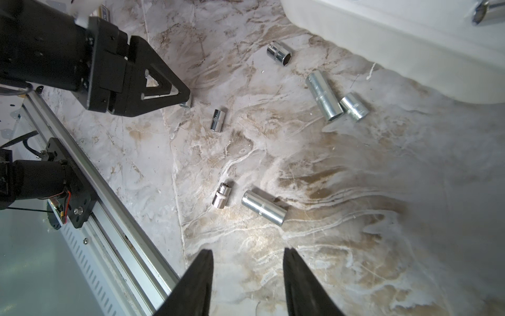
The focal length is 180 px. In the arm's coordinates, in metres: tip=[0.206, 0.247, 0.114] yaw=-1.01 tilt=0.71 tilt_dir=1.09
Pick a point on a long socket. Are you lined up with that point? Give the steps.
Long socket: at (263, 207)
Where the gripper would land, going straight down: (288, 221)
Offset right in the picture ≈ -0.022 m
Offset up in the picture ≈ 0.014 m
Picture right, in the arm's axes = (cos(yaw), sin(yaw)) = (cos(-1.01), sin(-1.01)) = (0.532, -0.847)
Picture up, in the arm's axes = (-sin(yaw), cos(yaw)) = (0.847, 0.532)
Move = offset right · picture right + offset up · picture up = -0.022 · (0.532, -0.847) + 0.014 · (0.847, 0.532) = (0.000, 0.026) m
Target = tip + move = (0.206, 0.247) + (0.000, 0.026) = (0.206, 0.273) m
Distance to move = √(0.000² + 0.026²) = 0.026 m
Lined up (within 0.02 m)? 0.026 ≥ 0.02, so no
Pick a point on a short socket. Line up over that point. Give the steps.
Short socket: at (221, 195)
Where the gripper would land, going straight down: (288, 221)
Offset right in the picture ≈ -0.072 m
Offset up in the picture ≈ 0.024 m
Picture right, in the arm's axes = (cos(yaw), sin(yaw)) = (cos(-1.01), sin(-1.01)) = (0.532, -0.847)
Picture up, in the arm's axes = (-sin(yaw), cos(yaw)) = (0.847, 0.532)
Move = offset right · picture right + offset up · picture up = -0.072 · (0.532, -0.847) + 0.024 · (0.847, 0.532) = (-0.018, 0.074) m
Target = tip + move = (0.206, 0.247) + (-0.018, 0.074) = (0.188, 0.321) m
Distance to move = √((-0.018)² + 0.074²) = 0.076 m
Already lined up (within 0.02 m)? 0.076 ≥ 0.02, so no
